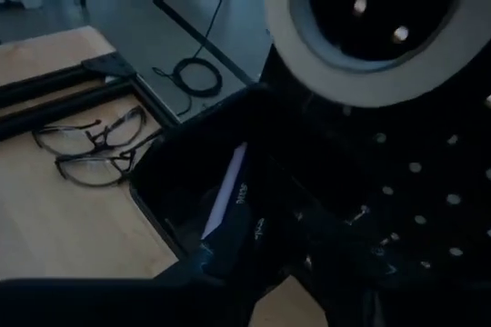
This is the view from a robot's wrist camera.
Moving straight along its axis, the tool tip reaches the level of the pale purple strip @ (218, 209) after 0.056 metres.
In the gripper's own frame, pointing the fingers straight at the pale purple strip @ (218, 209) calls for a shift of 0.029 metres left and 0.028 metres down.
